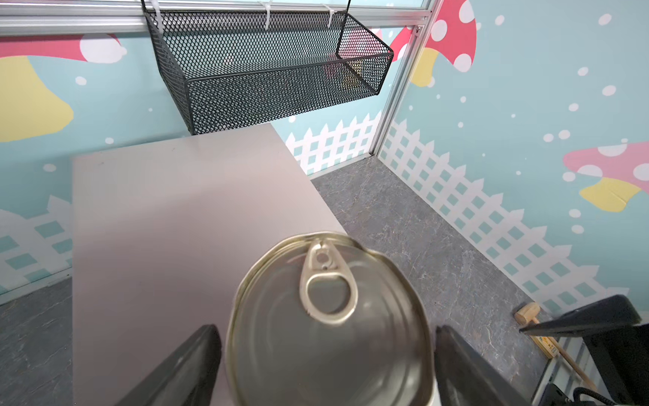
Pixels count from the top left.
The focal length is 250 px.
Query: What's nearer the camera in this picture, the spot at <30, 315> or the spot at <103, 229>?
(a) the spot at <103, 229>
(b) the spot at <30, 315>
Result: a
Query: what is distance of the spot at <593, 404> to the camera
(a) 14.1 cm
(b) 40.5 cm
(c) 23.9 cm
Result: b
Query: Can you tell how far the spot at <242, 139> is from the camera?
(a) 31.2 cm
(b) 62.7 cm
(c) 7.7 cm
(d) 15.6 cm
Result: a
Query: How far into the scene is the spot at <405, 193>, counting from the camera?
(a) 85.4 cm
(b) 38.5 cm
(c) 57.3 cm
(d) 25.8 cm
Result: a
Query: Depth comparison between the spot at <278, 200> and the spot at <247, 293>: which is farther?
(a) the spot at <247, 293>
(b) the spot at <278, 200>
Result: b
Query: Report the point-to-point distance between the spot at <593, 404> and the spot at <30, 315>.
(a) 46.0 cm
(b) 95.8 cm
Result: b
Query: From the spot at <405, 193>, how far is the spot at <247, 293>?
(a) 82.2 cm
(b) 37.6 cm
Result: a
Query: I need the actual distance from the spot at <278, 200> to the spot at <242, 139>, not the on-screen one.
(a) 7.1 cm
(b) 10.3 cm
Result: b
